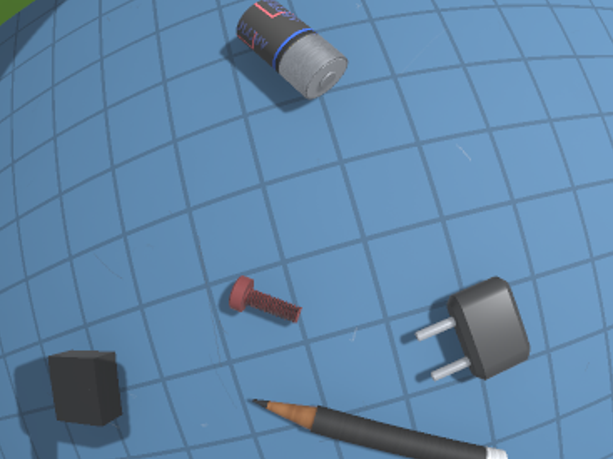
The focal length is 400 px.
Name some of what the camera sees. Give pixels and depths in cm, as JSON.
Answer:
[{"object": "charger", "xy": [483, 329], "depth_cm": 14.8}, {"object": "battery", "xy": [291, 47], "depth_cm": 16.3}, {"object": "marker", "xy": [391, 438], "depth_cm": 15.0}, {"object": "bolt", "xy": [256, 299], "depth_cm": 16.5}, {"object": "block", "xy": [86, 386], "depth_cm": 15.8}]

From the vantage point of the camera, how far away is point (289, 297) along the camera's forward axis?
6.86 inches

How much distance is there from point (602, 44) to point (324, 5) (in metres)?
0.163

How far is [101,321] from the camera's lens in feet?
0.598

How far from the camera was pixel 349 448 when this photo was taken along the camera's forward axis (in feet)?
0.533

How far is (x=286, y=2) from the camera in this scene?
196 millimetres

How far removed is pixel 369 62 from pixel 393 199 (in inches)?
2.80

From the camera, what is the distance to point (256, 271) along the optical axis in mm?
177

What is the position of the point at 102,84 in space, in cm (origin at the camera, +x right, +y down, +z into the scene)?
(-11.5, -8.7, 20.0)

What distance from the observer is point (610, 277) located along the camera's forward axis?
0.161 metres

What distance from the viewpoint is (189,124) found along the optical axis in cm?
19.0

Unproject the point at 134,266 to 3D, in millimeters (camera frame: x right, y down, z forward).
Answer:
(-84, 15, 184)

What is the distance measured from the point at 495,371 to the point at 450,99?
128 millimetres

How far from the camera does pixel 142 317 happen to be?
7.09 inches
